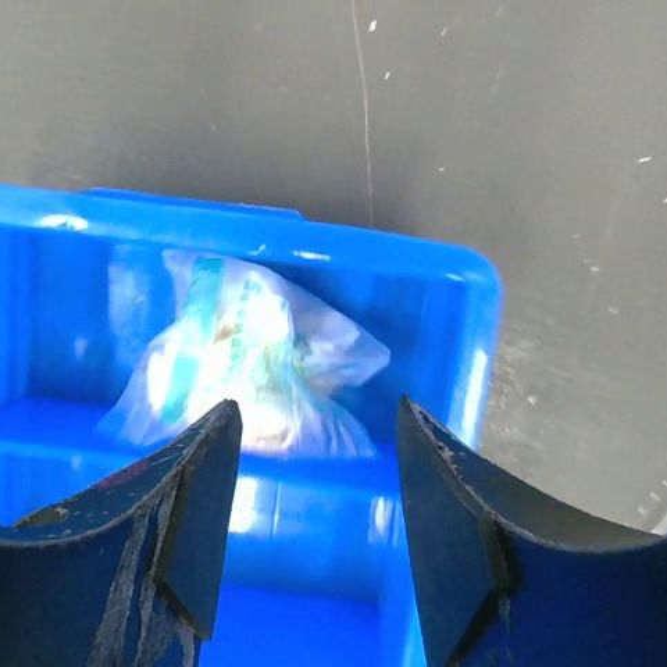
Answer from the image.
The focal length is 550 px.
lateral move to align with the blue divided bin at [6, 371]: 0.146 m to the left.
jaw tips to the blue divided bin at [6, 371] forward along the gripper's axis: 0.068 m.
